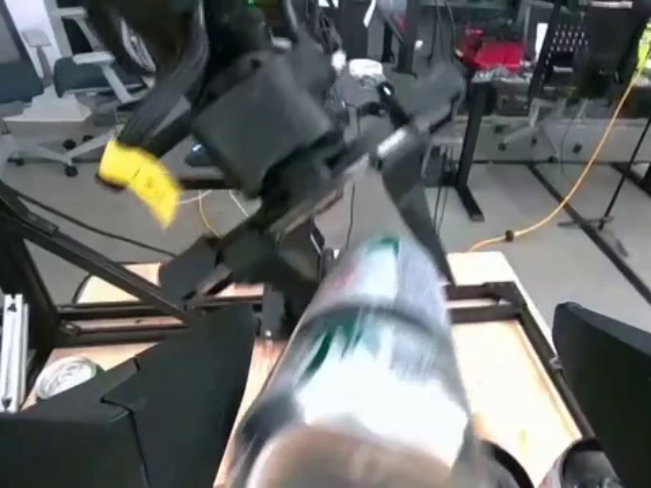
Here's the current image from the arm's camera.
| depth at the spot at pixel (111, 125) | 3157 millimeters. |
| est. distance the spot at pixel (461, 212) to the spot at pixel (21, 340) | 2350 millimeters. |
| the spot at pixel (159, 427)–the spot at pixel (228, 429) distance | 27 millimeters. |
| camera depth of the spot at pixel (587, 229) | 2471 millimeters. |
